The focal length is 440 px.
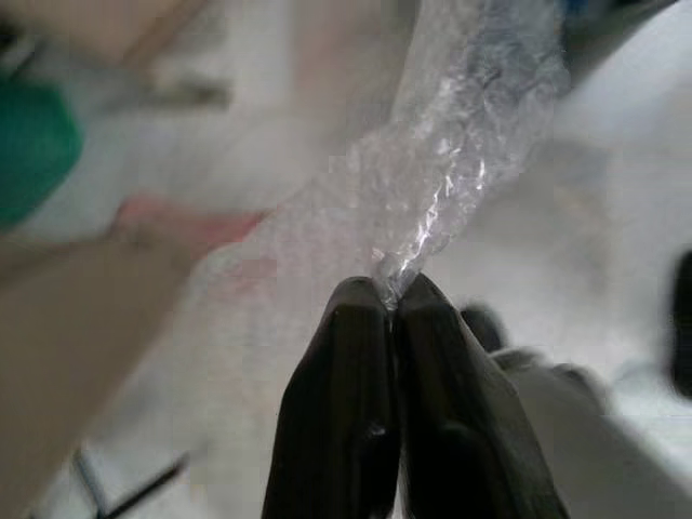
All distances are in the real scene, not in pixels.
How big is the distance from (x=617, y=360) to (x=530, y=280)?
0.508ft

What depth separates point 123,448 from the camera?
880mm

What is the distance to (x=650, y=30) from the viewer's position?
596 millimetres

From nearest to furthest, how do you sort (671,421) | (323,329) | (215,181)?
(323,329) < (671,421) < (215,181)

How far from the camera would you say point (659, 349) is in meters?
0.589

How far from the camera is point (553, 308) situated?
0.623m

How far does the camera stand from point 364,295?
3.12 inches

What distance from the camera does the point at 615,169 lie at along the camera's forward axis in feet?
1.995

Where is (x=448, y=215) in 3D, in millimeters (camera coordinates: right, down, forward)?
(22, -10, 98)

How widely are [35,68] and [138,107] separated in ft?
0.798

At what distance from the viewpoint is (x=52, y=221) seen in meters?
0.917

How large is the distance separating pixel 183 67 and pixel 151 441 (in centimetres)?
72.7

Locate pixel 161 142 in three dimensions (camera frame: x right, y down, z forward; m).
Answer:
(-0.367, -0.233, 0.865)

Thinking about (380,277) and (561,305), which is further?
(561,305)

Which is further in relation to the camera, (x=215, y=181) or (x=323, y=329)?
(x=215, y=181)

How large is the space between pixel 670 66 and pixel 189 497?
105.7cm

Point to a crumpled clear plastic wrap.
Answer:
[454, 184]

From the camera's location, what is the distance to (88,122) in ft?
2.938
